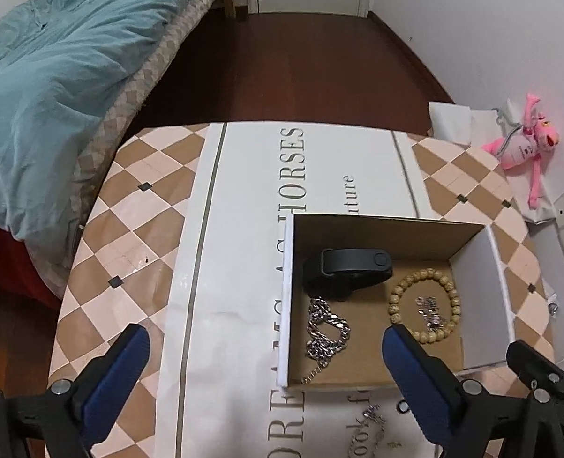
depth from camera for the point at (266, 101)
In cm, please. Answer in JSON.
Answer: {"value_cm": 110.1}
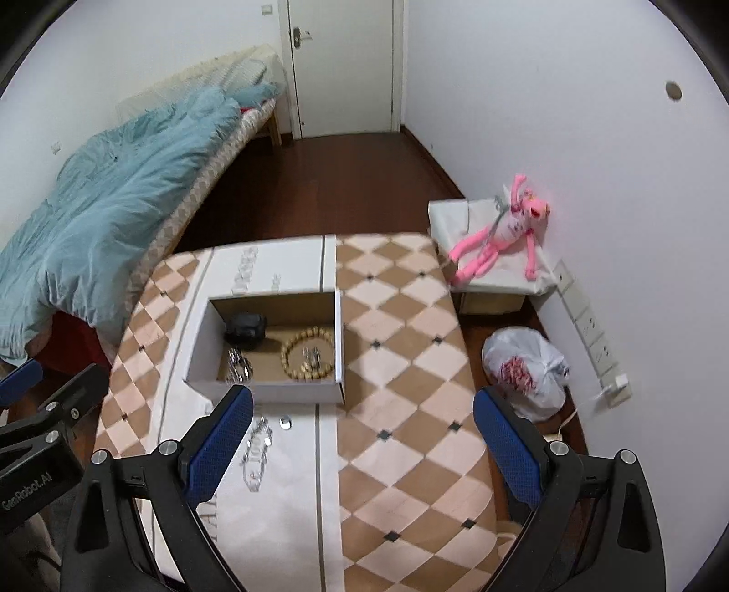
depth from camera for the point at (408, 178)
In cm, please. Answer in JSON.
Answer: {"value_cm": 154.3}
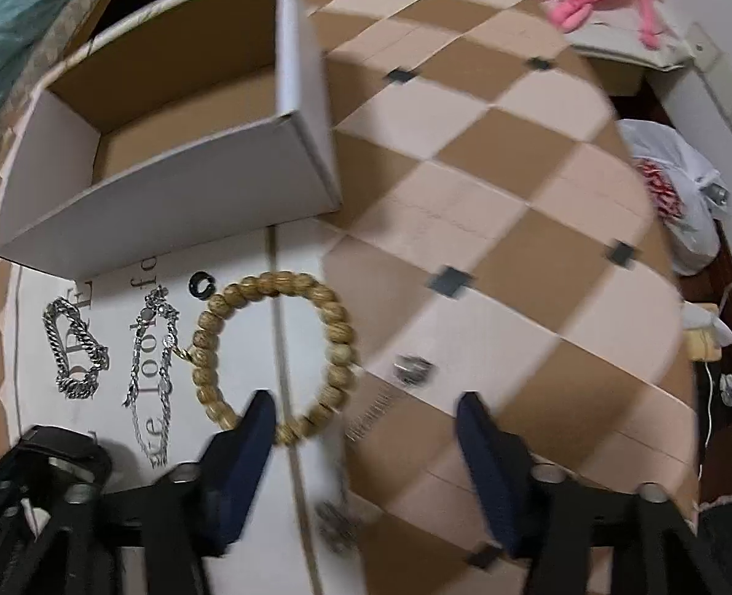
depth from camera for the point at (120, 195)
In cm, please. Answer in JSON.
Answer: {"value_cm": 11.9}
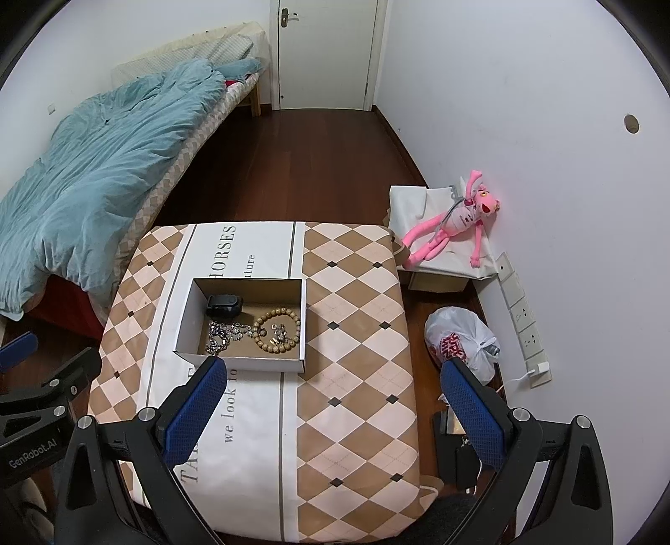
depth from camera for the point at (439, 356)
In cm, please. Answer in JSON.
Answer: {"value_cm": 71.7}
